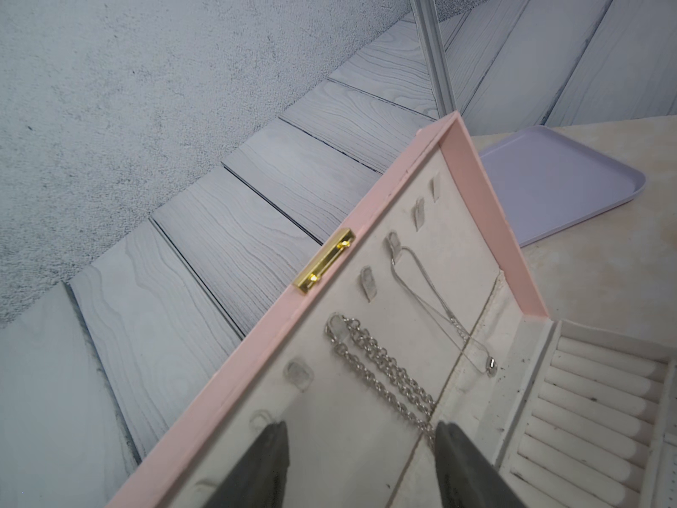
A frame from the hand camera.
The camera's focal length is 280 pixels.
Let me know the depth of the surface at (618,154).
The depth is 39.4 cm.
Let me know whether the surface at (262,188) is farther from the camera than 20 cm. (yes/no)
yes
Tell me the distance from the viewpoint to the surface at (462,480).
It's roughly 6.5 cm from the lens.
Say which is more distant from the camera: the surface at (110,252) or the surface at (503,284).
The surface at (110,252), I'd say.
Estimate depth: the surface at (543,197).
Approximately 39.8 cm.
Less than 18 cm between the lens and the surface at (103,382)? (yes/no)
no
